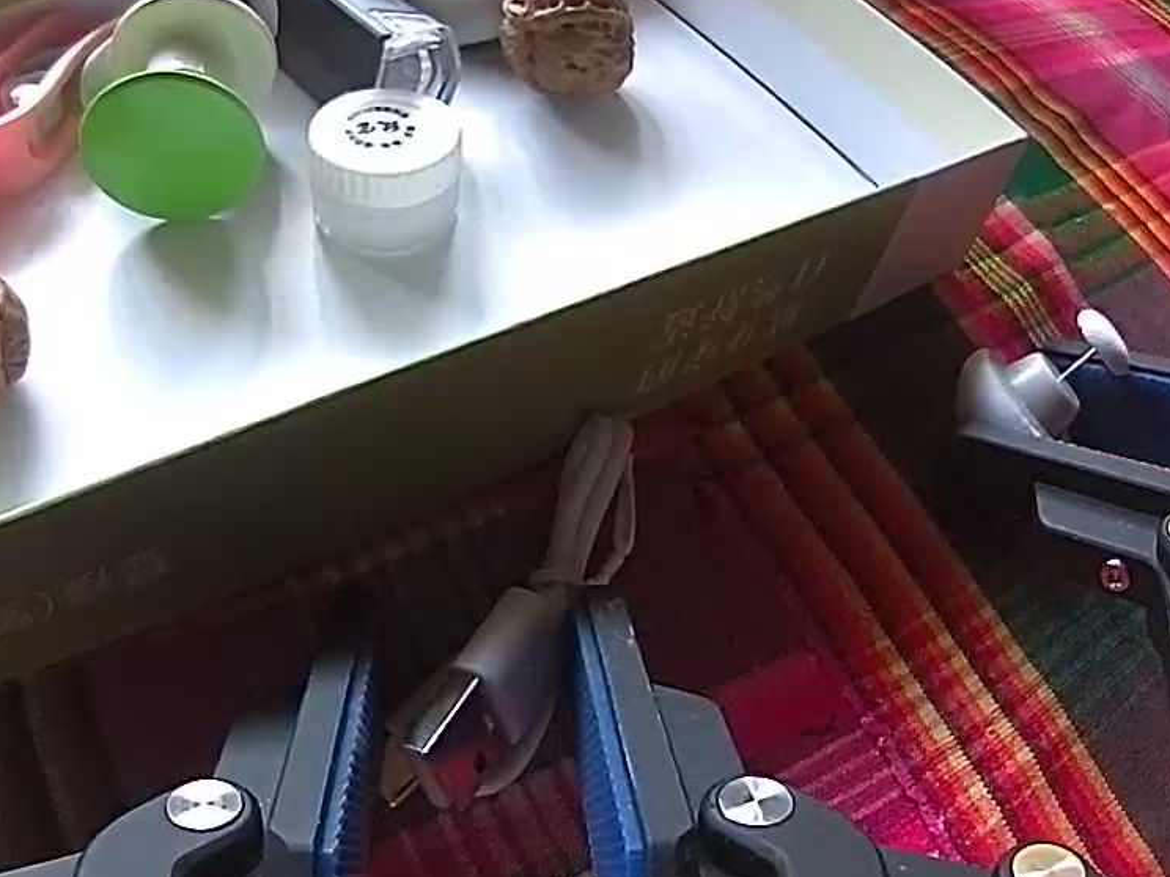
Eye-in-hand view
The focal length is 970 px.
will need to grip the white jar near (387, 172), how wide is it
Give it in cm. My estimate is 2.6 centimetres.
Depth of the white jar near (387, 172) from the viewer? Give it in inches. 6.2 inches.
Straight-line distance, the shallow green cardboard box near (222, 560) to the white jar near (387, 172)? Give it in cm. They're about 7.1 centimetres apart.
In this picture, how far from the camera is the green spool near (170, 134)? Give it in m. Estimated at 0.158 metres.
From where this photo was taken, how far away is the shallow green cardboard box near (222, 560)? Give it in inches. About 4.7 inches from the camera.
